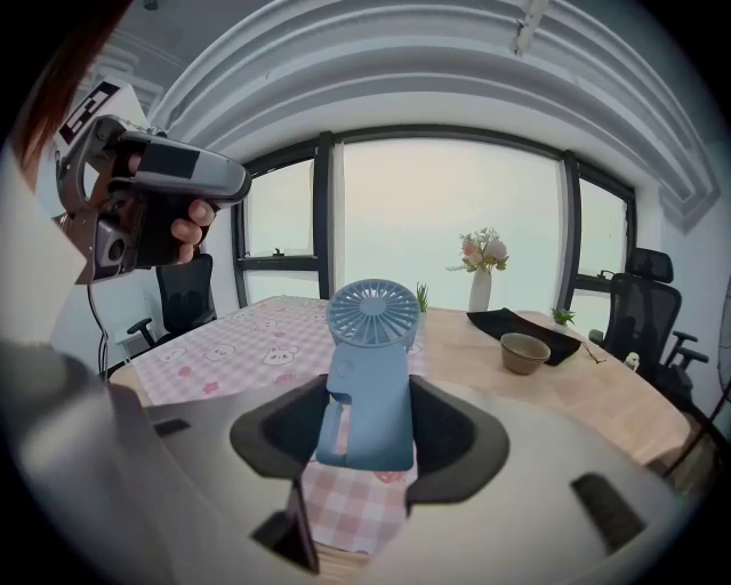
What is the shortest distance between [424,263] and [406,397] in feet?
3.528

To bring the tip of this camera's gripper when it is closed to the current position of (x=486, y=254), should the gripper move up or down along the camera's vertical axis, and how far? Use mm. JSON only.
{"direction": "up", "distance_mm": 179}

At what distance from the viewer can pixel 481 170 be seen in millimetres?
841

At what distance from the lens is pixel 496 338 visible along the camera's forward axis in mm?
448

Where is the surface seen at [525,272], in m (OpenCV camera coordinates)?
(1.052, -0.135, 0.915)

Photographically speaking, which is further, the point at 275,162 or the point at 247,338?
the point at 275,162

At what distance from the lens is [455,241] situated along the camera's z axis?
99.3cm

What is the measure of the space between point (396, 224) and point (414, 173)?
1.162 ft

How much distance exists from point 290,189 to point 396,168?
78.7 cm

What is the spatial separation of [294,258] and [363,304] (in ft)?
4.098

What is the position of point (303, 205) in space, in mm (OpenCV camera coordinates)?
(-477, -640, 1139)

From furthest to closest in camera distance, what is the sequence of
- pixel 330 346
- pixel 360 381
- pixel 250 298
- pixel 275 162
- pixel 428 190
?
pixel 250 298, pixel 275 162, pixel 428 190, pixel 330 346, pixel 360 381

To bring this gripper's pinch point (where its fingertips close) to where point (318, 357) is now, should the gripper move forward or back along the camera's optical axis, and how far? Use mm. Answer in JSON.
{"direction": "forward", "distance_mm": 279}

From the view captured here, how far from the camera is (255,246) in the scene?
134.5 cm

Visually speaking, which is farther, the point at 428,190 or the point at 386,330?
the point at 428,190

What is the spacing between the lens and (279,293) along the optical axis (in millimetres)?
1352

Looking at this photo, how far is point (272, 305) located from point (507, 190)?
150.5cm

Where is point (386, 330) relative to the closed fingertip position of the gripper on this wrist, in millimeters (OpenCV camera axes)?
(18, -29, 1)

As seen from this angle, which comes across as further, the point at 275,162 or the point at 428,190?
the point at 275,162

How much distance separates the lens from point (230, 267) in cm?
129.6

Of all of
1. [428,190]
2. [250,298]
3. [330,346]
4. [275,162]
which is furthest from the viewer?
[250,298]

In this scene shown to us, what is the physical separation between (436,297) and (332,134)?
1.330m

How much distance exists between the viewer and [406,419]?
7.1 centimetres

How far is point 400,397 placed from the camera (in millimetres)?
80

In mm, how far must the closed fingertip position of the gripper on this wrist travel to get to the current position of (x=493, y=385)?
332

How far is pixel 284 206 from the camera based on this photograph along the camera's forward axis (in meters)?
1.177

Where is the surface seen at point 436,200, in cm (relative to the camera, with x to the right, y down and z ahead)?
(42.4, -57.3, 95.8)
